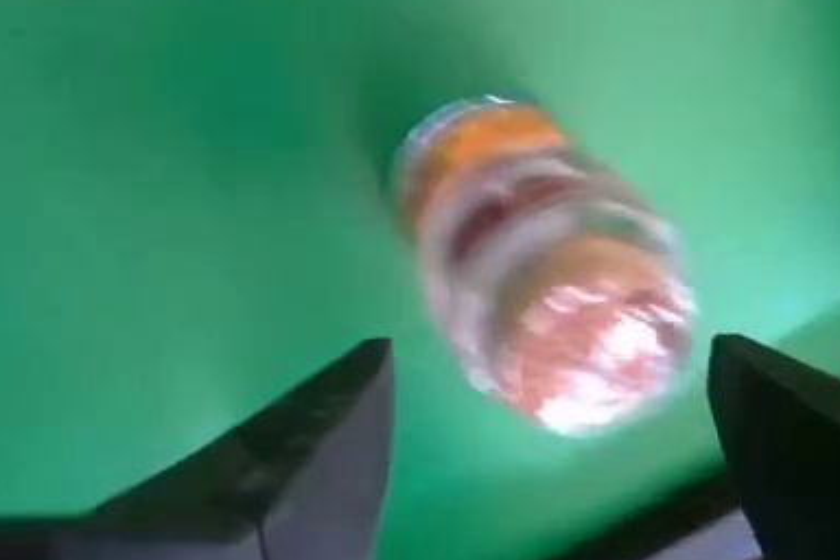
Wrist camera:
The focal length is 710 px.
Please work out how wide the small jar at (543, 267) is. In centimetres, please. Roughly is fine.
4

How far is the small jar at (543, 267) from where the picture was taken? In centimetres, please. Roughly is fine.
10

